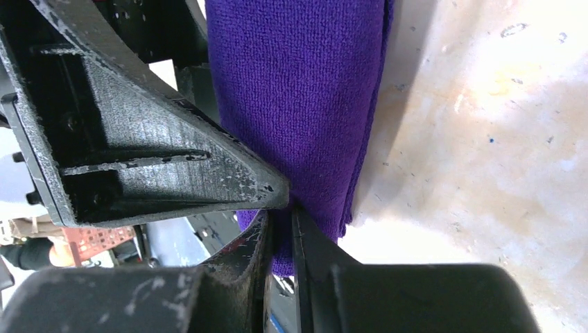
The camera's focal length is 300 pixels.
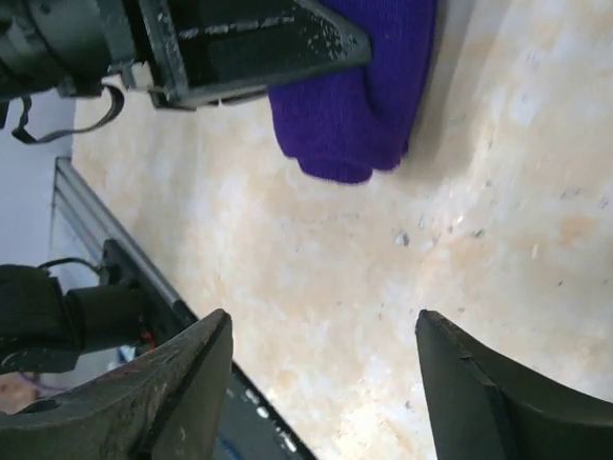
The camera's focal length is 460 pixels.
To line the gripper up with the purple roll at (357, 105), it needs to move 0.01 metres right.
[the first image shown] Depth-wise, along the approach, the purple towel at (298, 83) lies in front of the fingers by 0.01 metres.
